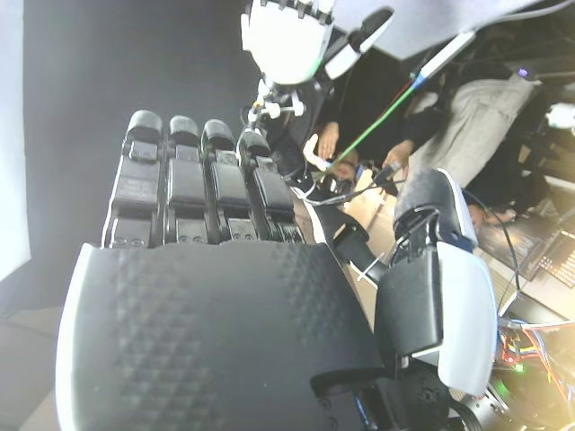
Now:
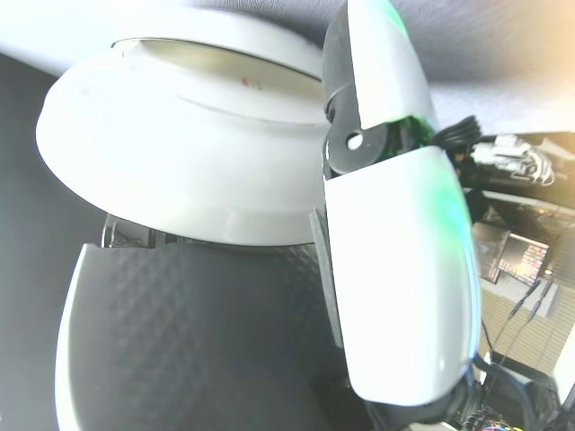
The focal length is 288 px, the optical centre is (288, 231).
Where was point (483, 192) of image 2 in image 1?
[545, 176]
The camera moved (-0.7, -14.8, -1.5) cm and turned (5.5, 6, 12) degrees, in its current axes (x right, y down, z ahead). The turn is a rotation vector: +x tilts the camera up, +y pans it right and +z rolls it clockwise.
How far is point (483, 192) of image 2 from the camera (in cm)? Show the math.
Same point in image 1: (545, 176)
Lens distortion: too large to triangulate
Depth by eye ≈ 137.4 cm
